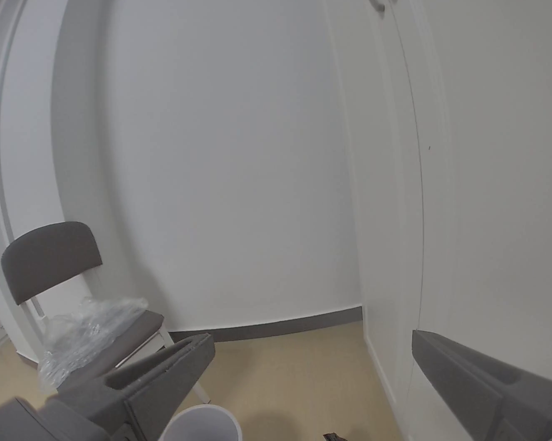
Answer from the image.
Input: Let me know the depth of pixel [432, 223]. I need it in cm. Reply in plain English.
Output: Close to 22.8 centimeters.
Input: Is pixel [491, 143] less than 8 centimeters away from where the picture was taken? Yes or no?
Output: no
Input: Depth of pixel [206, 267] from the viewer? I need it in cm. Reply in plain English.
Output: 95.3 centimeters, roughly.
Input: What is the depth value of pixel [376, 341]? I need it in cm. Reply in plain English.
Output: Approximately 56.8 centimeters.
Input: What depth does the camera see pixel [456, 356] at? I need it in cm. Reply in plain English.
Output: Maybe 4.9 centimeters.
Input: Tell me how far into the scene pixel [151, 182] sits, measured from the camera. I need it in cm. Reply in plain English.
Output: I'd say 88.8 centimeters.
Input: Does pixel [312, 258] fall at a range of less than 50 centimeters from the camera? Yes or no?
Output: no
